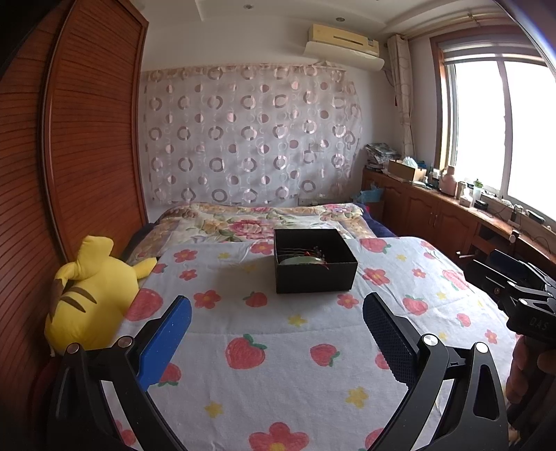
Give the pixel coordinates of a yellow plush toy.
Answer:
(90, 295)

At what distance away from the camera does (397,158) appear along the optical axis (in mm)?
1919

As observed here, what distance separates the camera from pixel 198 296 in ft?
1.035

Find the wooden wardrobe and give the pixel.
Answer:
[52, 173]

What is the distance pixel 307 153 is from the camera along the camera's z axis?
205.6 cm

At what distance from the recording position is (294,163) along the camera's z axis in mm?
2090

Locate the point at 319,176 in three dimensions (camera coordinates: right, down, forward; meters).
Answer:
(0.442, -0.636, 2.167)

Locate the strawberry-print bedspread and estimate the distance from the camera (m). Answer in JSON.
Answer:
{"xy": [278, 329], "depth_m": 0.264}

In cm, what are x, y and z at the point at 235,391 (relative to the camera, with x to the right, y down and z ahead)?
(-4.4, 16.4, 17.9)

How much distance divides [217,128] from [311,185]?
113.7 cm

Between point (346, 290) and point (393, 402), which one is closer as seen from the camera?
point (393, 402)

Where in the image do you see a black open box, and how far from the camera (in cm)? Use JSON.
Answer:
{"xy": [314, 273], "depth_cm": 31.3}

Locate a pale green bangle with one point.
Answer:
(301, 258)

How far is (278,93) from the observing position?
68.74 inches

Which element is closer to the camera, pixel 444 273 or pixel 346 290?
pixel 346 290

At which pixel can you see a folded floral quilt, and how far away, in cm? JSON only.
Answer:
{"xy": [257, 222], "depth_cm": 129.4}

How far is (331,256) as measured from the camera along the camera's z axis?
413 mm

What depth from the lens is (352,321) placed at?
0.272 metres

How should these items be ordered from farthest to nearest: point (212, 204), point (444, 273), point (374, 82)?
point (374, 82)
point (212, 204)
point (444, 273)

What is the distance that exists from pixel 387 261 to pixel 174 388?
1.446 ft

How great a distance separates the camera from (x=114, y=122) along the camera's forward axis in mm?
705

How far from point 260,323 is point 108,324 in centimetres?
43.9

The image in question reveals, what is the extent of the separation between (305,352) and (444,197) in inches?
63.61
